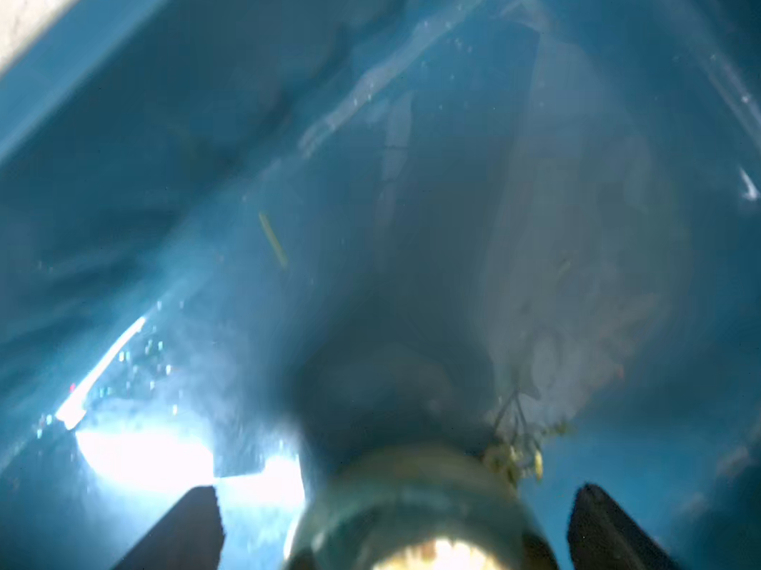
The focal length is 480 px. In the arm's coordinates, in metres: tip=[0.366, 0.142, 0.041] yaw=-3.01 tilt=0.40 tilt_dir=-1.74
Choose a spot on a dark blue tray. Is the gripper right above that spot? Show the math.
Dark blue tray: pixel (607, 111)
Going straight down, the gripper lands at: (396, 517)
Offset right in the picture: about 0.054 m
Offset up in the picture: about 0.079 m
Picture right, in the arm's axes = (cos(yaw), sin(yaw)) = (cos(-3.01), sin(-3.01)) = (-0.991, -0.131)
Picture up, in the arm's axes = (-sin(yaw), cos(yaw)) = (0.131, -0.991)
Move = offset right * picture right + offset up * picture up = 0.054 * (-0.991, -0.131) + 0.079 * (0.131, -0.991) = (-0.043, -0.085) m
Target = tip + move = (0.366, 0.142) + (-0.043, -0.085) = (0.323, 0.057) m
Distance to move = sqrt((-0.043)^2 + (-0.085)^2) = 0.095 m
Lined up (within 0.02 m)? 0.095 >= 0.02, so no
